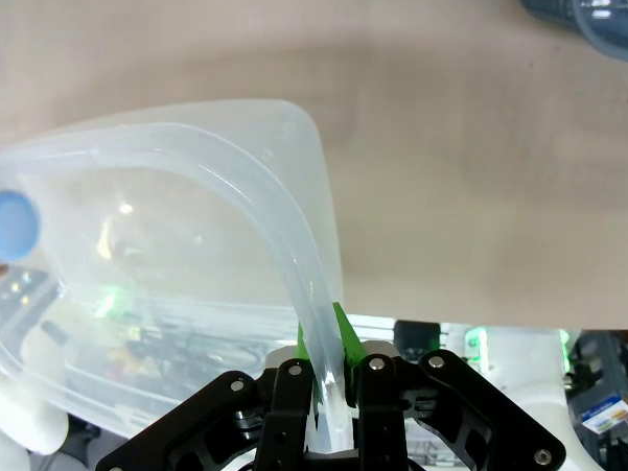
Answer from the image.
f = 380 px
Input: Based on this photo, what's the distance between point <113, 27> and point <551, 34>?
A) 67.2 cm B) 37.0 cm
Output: B
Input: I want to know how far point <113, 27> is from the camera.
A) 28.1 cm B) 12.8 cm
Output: A
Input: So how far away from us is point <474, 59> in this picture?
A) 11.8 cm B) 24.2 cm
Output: B
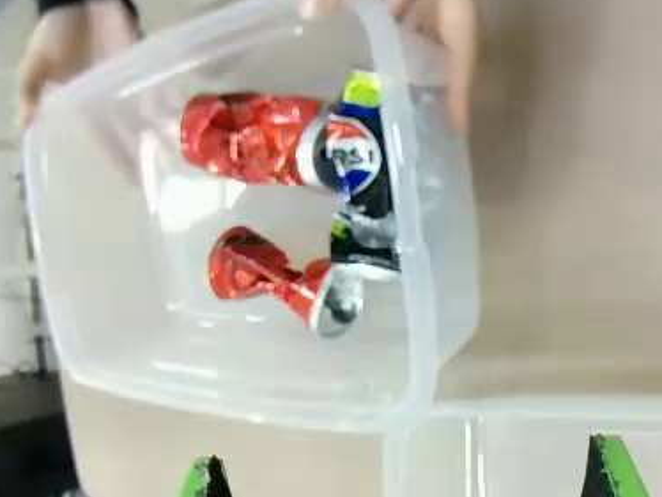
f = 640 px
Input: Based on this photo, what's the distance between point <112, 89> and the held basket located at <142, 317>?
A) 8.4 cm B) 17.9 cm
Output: B
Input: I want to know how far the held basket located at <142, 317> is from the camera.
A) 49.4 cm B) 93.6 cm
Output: A
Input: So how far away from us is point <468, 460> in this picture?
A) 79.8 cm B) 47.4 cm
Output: B
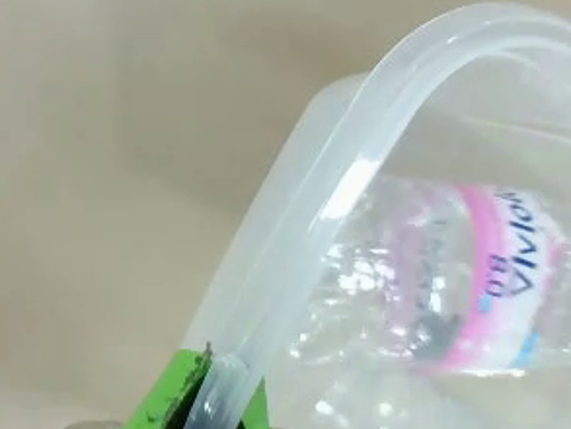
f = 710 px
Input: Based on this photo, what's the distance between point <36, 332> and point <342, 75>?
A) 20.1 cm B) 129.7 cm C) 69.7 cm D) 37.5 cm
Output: A
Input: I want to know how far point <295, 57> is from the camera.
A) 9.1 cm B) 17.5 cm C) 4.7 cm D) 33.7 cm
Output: D
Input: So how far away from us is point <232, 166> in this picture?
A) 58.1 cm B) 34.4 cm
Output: B
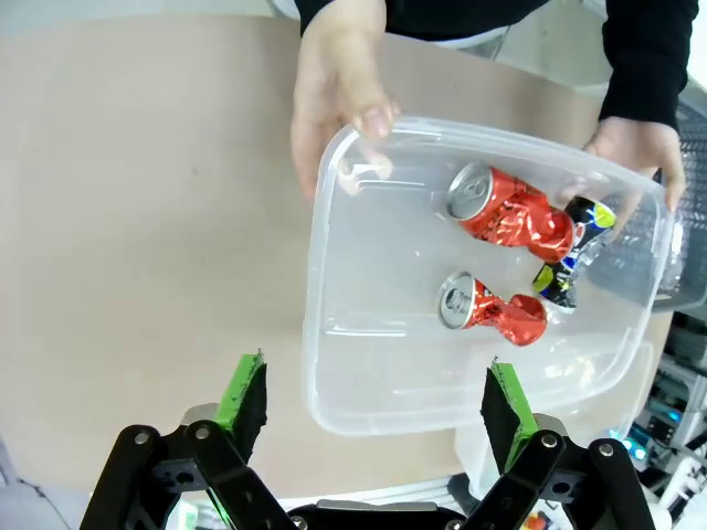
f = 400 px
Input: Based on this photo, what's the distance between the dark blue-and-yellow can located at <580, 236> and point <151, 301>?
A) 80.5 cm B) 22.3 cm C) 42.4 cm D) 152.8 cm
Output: C
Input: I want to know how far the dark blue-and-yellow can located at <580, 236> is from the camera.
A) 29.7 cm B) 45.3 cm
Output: A
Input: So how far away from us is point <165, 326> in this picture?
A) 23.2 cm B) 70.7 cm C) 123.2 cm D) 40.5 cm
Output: D
